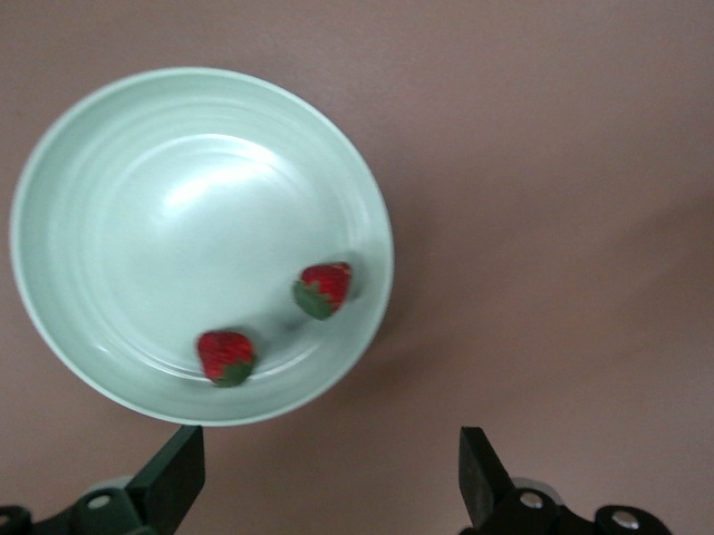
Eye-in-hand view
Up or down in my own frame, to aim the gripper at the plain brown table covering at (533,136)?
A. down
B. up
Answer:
B
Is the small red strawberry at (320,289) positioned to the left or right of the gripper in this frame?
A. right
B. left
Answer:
B
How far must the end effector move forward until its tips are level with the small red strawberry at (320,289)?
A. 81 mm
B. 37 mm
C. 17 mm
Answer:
A
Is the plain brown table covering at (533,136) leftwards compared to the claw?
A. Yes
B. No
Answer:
B
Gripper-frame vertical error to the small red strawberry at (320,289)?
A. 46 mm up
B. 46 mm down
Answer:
A
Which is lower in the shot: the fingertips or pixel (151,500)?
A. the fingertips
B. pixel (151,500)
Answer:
B
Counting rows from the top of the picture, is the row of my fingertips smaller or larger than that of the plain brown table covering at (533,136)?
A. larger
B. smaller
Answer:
A
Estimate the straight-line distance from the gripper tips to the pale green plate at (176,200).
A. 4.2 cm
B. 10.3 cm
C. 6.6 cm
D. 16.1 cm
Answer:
D
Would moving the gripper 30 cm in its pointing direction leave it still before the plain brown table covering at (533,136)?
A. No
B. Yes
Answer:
A
